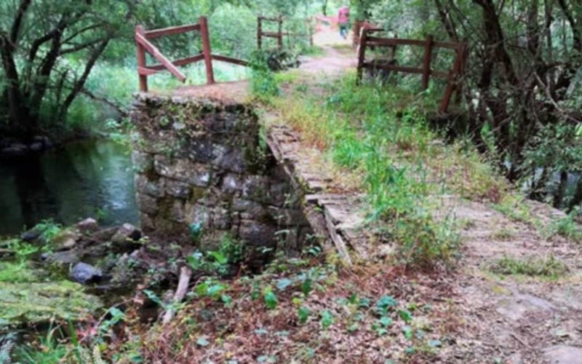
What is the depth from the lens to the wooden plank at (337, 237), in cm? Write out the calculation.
Edge pixels: (323, 209), (351, 265)
Actual size across the line of sight ≈ 41.8 cm
Size in the image = √((351 - 323)² + (265 - 209)²) = 63 px
Focal length ≈ 560 px
Depth = focal length · actual size / size in the image = 560 · 41.8 / 63 = 371.6 cm
